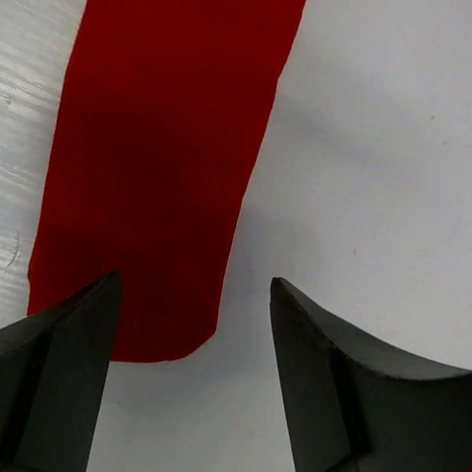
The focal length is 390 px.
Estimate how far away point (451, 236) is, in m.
0.211
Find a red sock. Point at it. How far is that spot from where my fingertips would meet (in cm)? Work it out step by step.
Where the fingertips would meet: at (194, 284), depth ≈ 14.9 cm
Red sock: at (170, 79), depth ≈ 14.1 cm
Ahead = object depth - fingertip depth = 14.1 - 14.9 = -0.8 cm
Right of the fingertips ≈ -0.9 cm
Down from the fingertips ≈ -7.6 cm
Distance = √(ahead² + right² + down²) = √((-0.8)² + (-0.9)² + (-7.6)²) = 7.7 cm
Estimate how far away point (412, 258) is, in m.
0.207
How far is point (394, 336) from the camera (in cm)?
21.8
